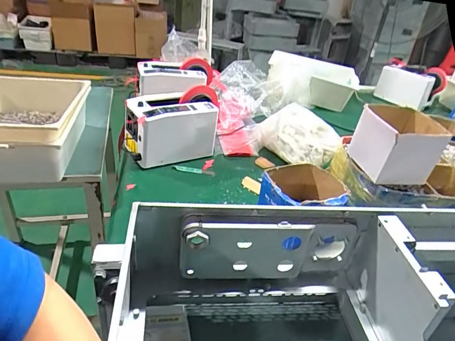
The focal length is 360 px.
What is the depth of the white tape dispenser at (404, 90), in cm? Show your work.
Endpoints: (378, 80), (429, 95)
True size ~ 23.4 cm
Size in the image = sqrt((429 - 378)**2 + (95 - 80)**2) = 53 px
Distance = focal length * true size / size in the image = 360 * 23.4 / 53 = 158.9 cm
